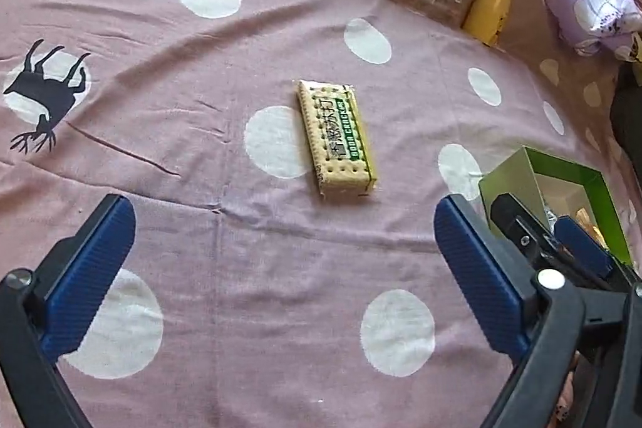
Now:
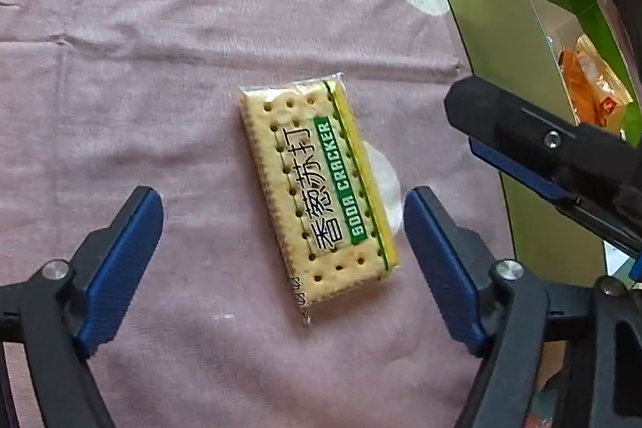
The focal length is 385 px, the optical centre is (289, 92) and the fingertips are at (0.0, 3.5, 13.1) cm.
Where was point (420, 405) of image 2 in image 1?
out of view
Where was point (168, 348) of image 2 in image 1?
[277, 419]
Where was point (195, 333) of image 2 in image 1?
[297, 411]
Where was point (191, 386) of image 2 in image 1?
out of view
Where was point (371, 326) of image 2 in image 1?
[409, 413]
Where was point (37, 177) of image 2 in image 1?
[198, 303]
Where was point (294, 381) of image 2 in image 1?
out of view
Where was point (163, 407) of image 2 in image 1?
out of view
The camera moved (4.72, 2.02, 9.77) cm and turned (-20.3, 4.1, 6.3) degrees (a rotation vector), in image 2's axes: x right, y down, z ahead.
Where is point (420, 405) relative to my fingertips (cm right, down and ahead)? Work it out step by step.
Match in image 1: out of view, so can't triangulate
Depth by eye ≈ 15.0 cm
Right of the camera ≈ 7.2 cm
Down from the camera ≈ 17.3 cm
From the fingertips = (right, down, depth) − fingertips = (7.2, 17.3, 15.0) − (0.0, 3.5, 13.1) = (7.2, 13.8, 1.9) cm
Is that point where the fingertips would close? no
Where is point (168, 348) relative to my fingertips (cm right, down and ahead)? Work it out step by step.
Match in image 1: (277, 419)
Lens distortion: too large to triangulate
Depth by eye ≈ 12.8 cm
Right of the camera ≈ -5.0 cm
Down from the camera ≈ 10.6 cm
From the fingertips = (right, down, depth) − fingertips = (-5.0, 10.6, 12.8) − (0.0, 3.5, 13.1) = (-5.0, 7.1, -0.3) cm
Is that point where the fingertips would close? no
